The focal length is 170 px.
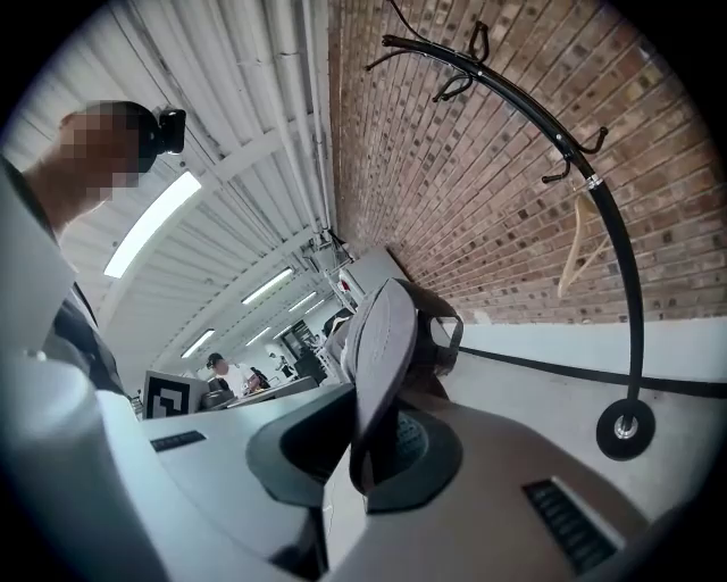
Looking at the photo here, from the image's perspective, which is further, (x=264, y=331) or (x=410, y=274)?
(x=264, y=331)

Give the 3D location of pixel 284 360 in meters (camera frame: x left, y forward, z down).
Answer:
(2.116, 4.307, 1.848)

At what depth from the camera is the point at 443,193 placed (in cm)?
90.0

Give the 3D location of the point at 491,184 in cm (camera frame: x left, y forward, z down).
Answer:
(-61.9, 62.3, -52.0)

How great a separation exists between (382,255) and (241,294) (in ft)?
9.955

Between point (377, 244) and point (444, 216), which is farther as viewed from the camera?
point (377, 244)

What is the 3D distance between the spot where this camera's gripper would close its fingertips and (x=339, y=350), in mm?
1436

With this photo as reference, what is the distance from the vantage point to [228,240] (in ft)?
6.684

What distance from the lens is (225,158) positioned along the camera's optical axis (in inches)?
43.66

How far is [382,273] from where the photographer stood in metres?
1.843

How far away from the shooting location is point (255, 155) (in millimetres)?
1212

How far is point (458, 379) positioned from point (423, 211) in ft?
4.959

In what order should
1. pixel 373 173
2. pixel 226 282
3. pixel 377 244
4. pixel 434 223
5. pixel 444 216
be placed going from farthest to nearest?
1. pixel 226 282
2. pixel 377 244
3. pixel 373 173
4. pixel 434 223
5. pixel 444 216

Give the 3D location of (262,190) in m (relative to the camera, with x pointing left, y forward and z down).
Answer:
(1.235, 1.787, -1.292)

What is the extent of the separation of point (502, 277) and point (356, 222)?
1.892 m

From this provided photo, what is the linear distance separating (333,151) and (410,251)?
4.469 ft

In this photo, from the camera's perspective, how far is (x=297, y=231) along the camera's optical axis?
3049 mm

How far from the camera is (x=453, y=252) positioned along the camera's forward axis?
114.2 centimetres

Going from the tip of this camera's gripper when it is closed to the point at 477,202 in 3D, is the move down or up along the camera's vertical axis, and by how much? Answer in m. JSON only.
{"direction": "up", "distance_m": 0.536}

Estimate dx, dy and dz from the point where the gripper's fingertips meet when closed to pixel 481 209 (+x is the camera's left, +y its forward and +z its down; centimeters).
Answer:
(-64.7, 65.2, -50.3)

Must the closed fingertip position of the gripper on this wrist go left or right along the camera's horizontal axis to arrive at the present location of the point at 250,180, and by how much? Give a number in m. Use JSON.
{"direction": "left", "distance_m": 1.256}

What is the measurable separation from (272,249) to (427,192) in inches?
114.98

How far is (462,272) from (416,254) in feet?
1.653

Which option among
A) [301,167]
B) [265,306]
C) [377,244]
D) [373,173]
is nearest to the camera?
[373,173]

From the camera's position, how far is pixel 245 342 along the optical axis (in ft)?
13.766

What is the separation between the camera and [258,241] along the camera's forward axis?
253.8 cm
